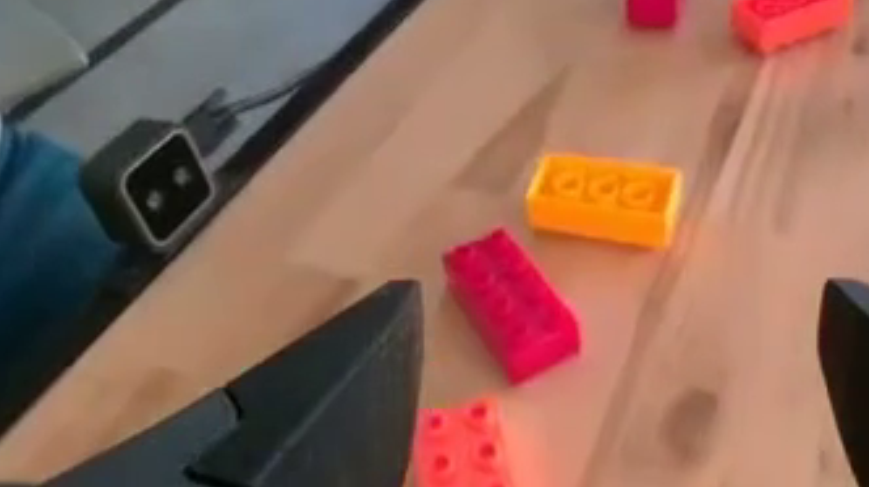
If I crop a thin strip at a time from the right side, which of the orange-red block near column 799, row 9 or the red block near column 514, row 307 stays in the picture longer?
1: the orange-red block
2: the red block
=> 2: the red block
Which way would a fan aimed from the red block near column 514, row 307 at the orange-red block near column 799, row 9 push the air, right or left as seen by the camera?
1: right
2: left
=> 1: right
